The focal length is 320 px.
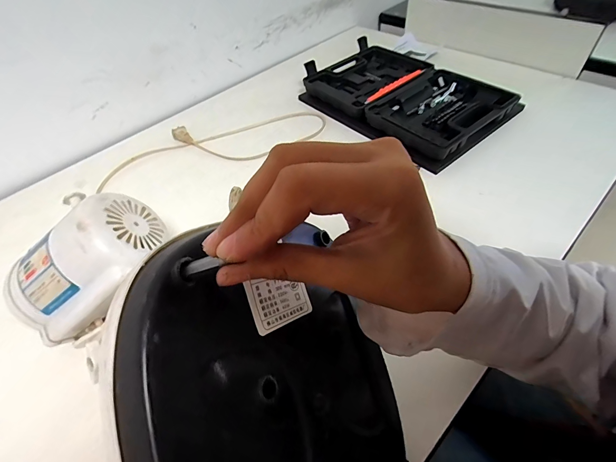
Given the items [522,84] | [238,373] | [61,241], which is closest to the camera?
[238,373]

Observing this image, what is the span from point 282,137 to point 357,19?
0.68 metres

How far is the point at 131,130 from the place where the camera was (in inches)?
25.30

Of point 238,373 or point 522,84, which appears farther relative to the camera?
point 522,84

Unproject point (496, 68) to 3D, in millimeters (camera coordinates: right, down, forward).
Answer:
(425, -366, 729)

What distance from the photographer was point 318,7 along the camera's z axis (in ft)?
2.62

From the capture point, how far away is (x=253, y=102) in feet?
2.21

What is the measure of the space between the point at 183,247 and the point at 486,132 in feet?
1.73

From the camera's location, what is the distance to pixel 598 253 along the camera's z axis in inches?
62.15

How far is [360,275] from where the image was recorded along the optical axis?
13.9 centimetres

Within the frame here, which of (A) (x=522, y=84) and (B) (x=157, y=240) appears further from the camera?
(A) (x=522, y=84)

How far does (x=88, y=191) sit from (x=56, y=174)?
108 millimetres

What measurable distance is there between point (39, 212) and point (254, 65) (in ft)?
1.73

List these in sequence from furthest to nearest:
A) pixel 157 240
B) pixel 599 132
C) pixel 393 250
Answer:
pixel 599 132
pixel 157 240
pixel 393 250

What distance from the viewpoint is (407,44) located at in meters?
0.78

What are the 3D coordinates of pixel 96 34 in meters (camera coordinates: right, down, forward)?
(-0.359, -0.335, 0.550)

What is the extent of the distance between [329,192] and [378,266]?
4.4 centimetres

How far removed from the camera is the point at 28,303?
306 millimetres

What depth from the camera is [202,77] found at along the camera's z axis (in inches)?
27.12

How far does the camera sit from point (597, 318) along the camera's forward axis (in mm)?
235

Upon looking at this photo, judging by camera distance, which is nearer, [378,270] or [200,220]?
[378,270]

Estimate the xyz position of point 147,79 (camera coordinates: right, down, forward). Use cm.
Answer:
(-31.1, -29.4, 62.7)

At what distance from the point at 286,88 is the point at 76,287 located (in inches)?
22.28
